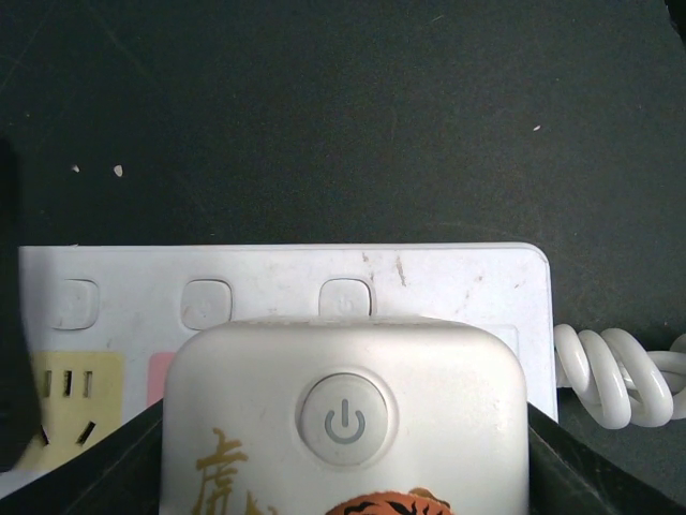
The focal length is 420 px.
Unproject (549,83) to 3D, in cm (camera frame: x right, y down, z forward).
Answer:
(7.9, -6.8, 16.1)

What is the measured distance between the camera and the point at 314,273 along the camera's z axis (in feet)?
0.397

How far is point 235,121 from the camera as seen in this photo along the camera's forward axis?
164 millimetres

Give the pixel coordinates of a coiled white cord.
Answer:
(617, 370)

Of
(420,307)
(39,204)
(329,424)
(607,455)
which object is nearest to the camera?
(329,424)

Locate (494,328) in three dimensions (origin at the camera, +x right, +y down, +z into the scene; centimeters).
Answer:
(4.3, 1.9, 11.9)

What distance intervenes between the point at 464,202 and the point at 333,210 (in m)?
0.049

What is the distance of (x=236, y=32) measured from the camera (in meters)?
0.169

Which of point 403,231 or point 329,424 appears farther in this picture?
point 403,231

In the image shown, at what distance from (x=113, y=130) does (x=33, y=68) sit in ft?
0.149

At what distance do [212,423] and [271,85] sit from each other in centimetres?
13.7

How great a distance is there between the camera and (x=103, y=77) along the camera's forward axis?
0.170m

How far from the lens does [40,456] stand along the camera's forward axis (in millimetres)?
122

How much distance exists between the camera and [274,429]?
66mm

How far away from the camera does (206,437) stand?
0.222ft

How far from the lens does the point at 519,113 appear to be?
0.524 feet

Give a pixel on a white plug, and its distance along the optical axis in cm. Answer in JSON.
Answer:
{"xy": [343, 364], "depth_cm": 6.8}

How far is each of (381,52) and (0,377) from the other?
16.1 centimetres

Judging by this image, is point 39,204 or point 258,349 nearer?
point 258,349
